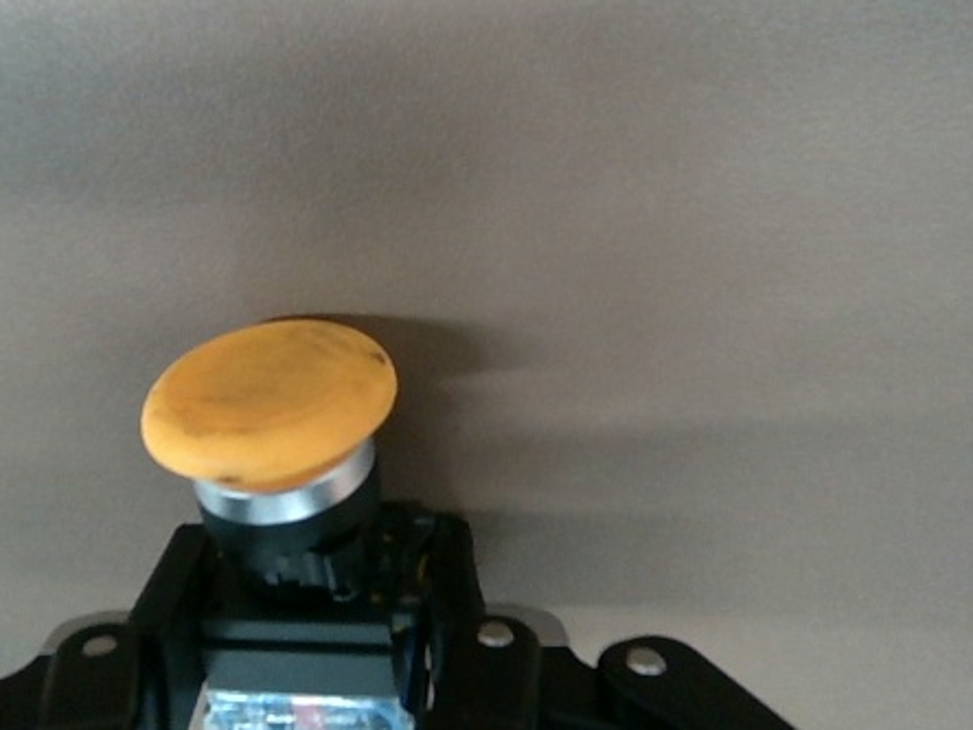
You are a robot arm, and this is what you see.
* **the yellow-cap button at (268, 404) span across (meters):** 0.04
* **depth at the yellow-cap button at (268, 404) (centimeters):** 12
